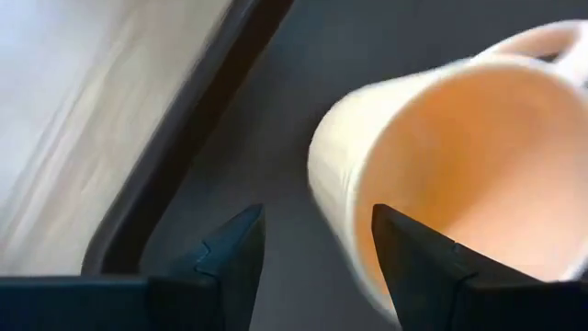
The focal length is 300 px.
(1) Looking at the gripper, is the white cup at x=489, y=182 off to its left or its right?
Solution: right
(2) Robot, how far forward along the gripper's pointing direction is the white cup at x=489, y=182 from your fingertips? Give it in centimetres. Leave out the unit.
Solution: 2.0
